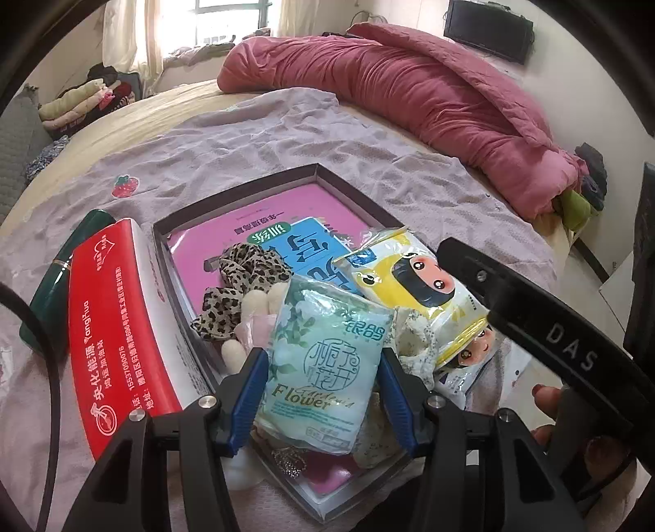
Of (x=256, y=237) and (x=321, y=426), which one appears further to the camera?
(x=256, y=237)

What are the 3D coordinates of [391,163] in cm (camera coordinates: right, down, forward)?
(11.1, -20.3, 37.2)

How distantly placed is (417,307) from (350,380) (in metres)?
0.080

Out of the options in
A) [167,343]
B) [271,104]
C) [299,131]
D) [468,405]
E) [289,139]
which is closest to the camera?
[167,343]

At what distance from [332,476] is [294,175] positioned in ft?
1.067

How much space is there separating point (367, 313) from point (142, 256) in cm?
15.7

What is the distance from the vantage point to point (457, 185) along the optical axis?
13.93 inches

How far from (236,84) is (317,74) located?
354 mm

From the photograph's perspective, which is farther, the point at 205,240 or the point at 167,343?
the point at 205,240

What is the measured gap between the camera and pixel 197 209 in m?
0.248

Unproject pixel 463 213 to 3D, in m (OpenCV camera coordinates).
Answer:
(0.207, -0.108, 0.321)

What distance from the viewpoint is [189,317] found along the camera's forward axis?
192 mm

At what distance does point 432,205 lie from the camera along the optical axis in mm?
328

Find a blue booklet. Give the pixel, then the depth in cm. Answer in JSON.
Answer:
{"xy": [307, 246], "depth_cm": 25.6}

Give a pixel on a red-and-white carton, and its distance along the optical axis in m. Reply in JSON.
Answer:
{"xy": [111, 327], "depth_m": 0.102}

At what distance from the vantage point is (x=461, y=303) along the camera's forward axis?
0.509 ft

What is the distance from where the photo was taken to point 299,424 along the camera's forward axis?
0.100m

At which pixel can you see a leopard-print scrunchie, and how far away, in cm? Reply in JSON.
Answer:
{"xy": [242, 282], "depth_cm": 19.0}

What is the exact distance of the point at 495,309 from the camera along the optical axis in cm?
6.7

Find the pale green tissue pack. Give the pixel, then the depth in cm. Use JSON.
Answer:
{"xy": [324, 368], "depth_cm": 10.6}

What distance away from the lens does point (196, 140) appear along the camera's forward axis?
1.357 ft
